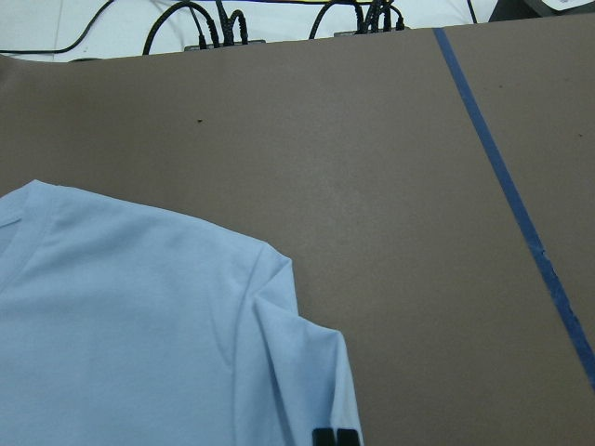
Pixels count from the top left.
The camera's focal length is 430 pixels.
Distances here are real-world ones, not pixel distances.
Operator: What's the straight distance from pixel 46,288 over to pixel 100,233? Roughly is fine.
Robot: about 2in
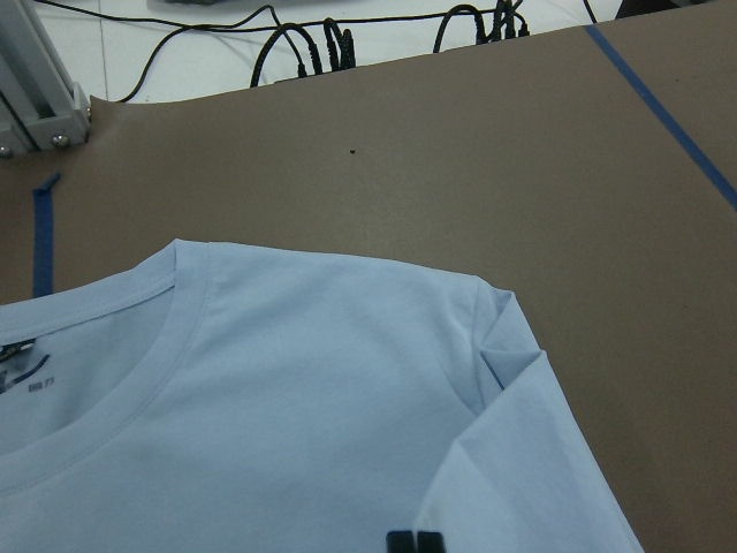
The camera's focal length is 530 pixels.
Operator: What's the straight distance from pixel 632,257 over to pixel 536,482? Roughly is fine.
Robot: about 6in
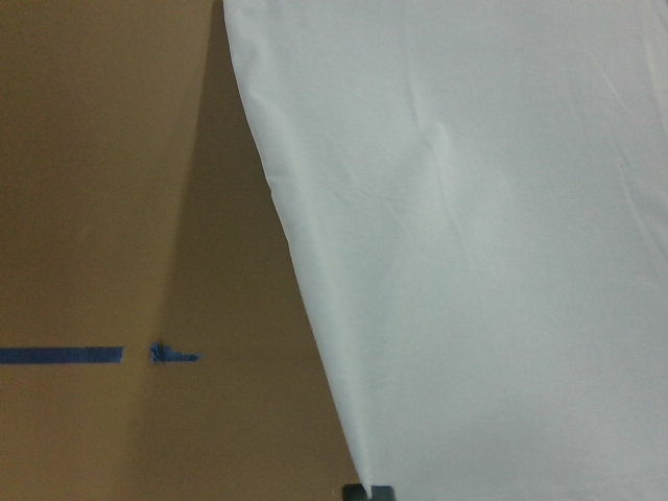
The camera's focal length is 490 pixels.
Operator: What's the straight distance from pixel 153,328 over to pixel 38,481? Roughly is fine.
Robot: about 4in
